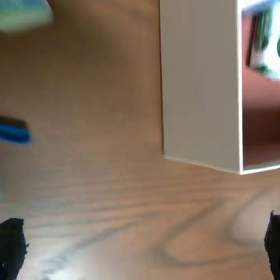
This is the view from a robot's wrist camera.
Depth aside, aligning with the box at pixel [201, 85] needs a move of 4.7 cm right and 2.6 cm up.
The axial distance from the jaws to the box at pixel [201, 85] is 11.7 cm.
